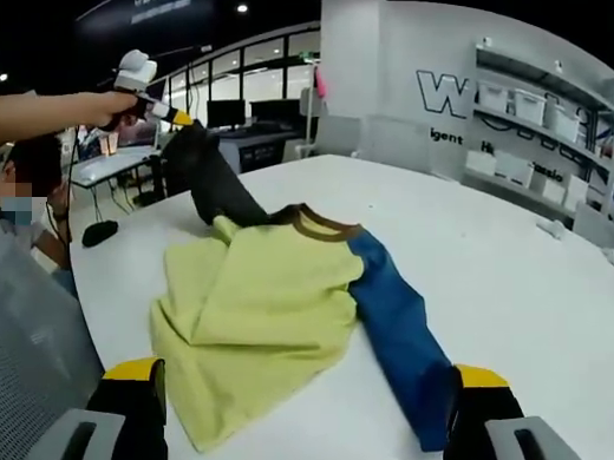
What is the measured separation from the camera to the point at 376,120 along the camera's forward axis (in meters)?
1.481

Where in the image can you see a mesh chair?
(10, 363)

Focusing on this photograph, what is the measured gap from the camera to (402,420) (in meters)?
0.156

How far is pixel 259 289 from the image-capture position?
296 millimetres

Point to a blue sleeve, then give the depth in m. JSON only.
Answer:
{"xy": [398, 340], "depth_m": 0.228}

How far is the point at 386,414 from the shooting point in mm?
163

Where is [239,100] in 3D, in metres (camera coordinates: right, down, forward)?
(-0.847, -1.677, 2.818)

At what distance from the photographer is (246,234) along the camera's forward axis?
0.417 meters

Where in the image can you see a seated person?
(20, 210)

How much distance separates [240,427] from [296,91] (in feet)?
13.182

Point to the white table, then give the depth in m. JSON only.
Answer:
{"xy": [498, 276], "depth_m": 0.342}

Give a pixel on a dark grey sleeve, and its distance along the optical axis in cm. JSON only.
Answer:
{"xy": [216, 190], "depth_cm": 43.8}

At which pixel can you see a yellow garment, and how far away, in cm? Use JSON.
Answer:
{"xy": [256, 310], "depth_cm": 26.2}

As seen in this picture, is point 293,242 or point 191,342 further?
point 293,242

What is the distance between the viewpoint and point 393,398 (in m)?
0.177

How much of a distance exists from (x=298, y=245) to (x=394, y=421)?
0.980 ft

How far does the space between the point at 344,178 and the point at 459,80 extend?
2261mm

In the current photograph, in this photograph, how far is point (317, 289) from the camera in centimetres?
28.5

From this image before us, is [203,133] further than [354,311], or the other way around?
[203,133]

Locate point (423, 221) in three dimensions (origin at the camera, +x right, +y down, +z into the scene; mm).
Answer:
(267, -24, 533)

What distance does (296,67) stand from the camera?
3279 mm

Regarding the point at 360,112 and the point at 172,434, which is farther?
the point at 360,112
